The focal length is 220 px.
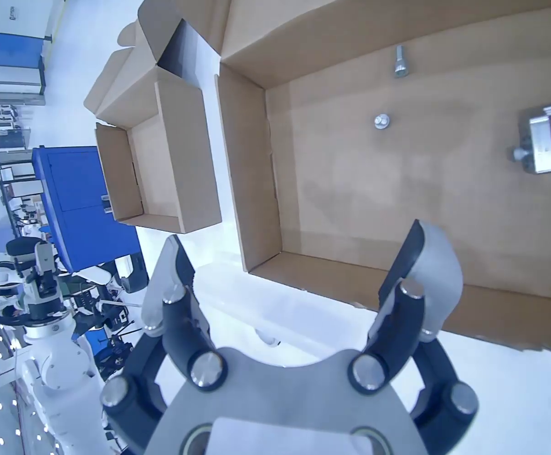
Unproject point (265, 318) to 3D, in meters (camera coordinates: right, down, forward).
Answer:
(-0.007, 0.089, 0.214)

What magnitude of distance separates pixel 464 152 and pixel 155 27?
0.368 meters

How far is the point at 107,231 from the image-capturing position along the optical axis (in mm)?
1180

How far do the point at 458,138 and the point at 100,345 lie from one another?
13.981ft

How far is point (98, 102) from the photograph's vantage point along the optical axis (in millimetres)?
469

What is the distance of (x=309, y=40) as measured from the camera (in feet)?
0.545

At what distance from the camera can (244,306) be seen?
0.237m

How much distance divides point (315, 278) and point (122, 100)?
0.438 m

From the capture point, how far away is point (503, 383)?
17.4cm

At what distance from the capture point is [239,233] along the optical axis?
240 mm

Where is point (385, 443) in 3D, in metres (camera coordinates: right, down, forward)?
(0.025, 0.049, 0.046)

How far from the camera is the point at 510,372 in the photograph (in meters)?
0.170

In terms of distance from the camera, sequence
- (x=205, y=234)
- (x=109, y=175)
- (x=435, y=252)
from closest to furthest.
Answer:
(x=435, y=252)
(x=205, y=234)
(x=109, y=175)

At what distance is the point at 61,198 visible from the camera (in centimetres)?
102.8

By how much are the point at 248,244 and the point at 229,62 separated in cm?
18.2

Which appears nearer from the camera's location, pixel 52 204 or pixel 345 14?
pixel 345 14

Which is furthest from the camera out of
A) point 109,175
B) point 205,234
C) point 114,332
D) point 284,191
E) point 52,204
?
point 114,332

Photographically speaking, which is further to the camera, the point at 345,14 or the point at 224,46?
the point at 224,46

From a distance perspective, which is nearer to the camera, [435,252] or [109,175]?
[435,252]

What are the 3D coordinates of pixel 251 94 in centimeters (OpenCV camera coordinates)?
(-2.4, -14.5, 23.2)

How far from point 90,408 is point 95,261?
94.8cm

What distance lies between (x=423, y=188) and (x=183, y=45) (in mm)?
392

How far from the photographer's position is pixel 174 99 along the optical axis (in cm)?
29.0
